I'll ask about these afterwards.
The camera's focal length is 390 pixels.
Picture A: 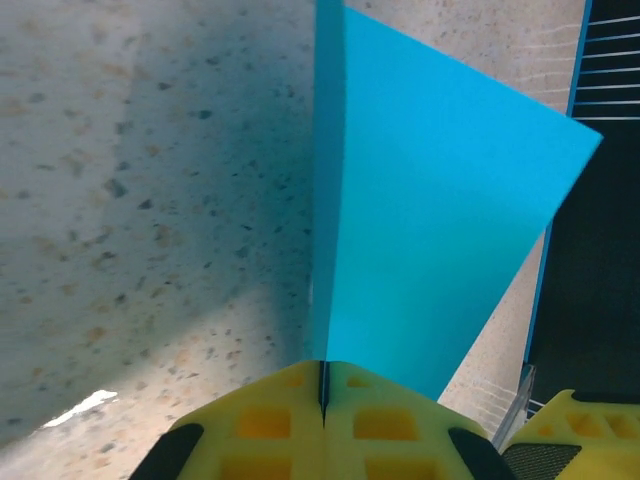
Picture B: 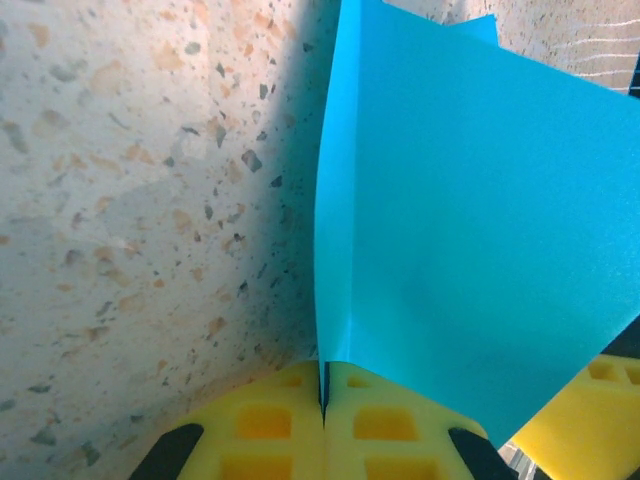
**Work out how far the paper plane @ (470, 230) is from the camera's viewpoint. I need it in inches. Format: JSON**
{"result_in": 3.5}

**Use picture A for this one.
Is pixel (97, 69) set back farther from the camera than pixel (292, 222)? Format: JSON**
{"result": false}

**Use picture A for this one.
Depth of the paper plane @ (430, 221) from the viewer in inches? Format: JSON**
{"result_in": 4.1}

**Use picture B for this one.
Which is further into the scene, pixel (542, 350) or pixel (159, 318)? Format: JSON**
{"result": "pixel (542, 350)"}

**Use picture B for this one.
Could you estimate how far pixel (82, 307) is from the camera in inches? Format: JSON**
{"result_in": 2.2}

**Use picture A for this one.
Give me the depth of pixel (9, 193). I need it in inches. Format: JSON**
{"result_in": 2.7}

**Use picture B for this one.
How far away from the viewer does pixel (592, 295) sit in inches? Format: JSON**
{"result_in": 3.4}

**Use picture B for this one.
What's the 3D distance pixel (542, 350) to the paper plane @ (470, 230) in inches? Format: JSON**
{"result_in": 1.4}

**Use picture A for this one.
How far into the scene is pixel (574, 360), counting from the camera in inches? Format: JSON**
{"result_in": 21.4}

